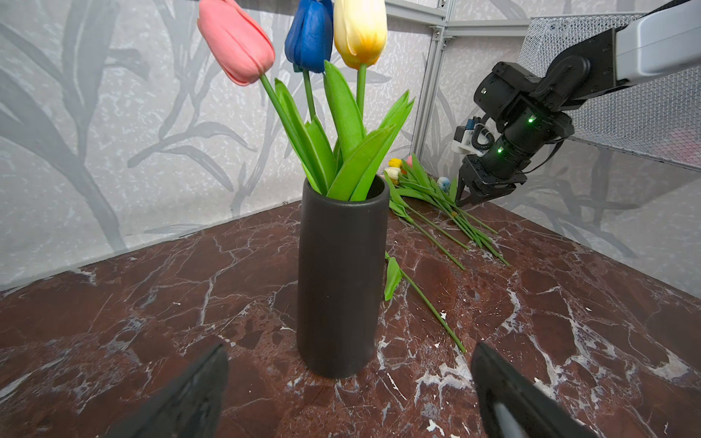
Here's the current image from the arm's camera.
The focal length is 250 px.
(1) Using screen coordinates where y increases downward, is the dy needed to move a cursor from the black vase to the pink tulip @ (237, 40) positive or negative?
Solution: Negative.
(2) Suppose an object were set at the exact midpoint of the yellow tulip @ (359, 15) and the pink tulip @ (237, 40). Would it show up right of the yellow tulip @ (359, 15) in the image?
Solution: No.
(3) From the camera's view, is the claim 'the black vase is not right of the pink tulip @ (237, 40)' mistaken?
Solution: Yes.
